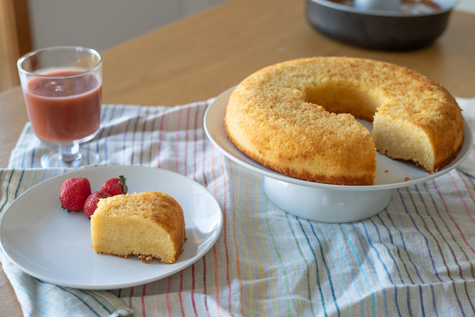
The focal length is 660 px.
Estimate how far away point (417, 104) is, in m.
0.633
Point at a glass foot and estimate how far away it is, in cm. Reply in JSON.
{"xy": [76, 163], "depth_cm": 70.0}
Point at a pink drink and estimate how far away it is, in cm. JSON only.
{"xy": [64, 106], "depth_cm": 66.0}
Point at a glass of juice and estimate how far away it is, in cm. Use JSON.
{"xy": [63, 101], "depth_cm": 65.7}
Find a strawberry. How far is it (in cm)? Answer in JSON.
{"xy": [74, 193], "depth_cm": 59.6}
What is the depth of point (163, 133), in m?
0.769
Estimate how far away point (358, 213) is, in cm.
62.3
